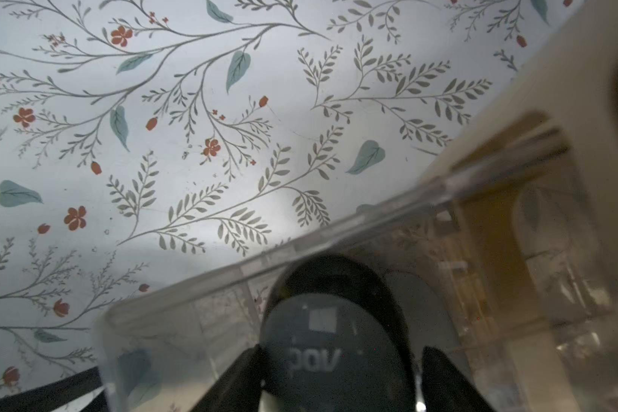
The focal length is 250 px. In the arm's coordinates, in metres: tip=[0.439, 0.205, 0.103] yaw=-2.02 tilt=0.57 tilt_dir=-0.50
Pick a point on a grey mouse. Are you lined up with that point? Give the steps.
Grey mouse: at (330, 310)
Going straight down, the gripper lands at: (347, 363)
Offset right in the image ≈ -0.006 m
Offset up in the image ≈ 0.021 m
Image right, in the arm's axes = (cos(yaw), sin(yaw)) = (cos(-2.02), sin(-2.02)) = (-0.434, -0.901)
Image up, in the arm's axes = (-sin(yaw), cos(yaw)) = (0.901, -0.434)
Move = offset right × image right + offset up × image up = -0.006 × (-0.434, -0.901) + 0.021 × (0.901, -0.434) = (0.022, -0.004) m
Target = tip + move = (0.439, 0.205) + (0.022, -0.004) = (0.461, 0.201) m
Length of the move = √(0.022² + (-0.004)²) = 0.022 m
Lined up (within 0.02 m)? 0.022 ≥ 0.02, so no
